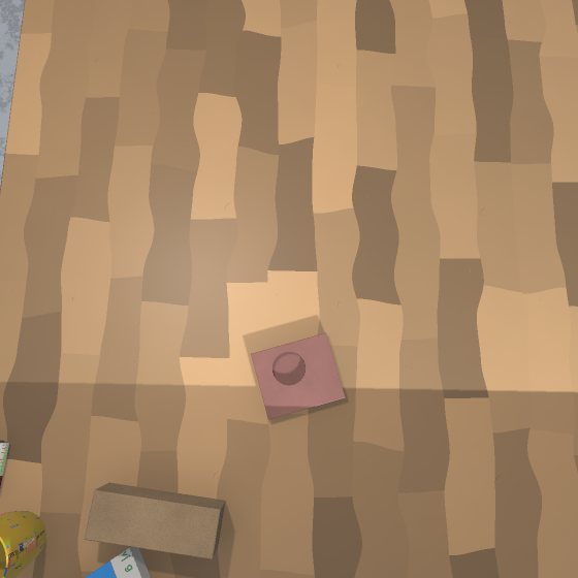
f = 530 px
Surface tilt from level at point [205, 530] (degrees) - 0 deg
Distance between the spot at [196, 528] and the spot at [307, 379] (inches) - 7 in
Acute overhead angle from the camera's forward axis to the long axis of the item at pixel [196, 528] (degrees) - 84 deg
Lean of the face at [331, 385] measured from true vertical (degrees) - 90 deg
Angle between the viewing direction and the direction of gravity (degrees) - 11 deg
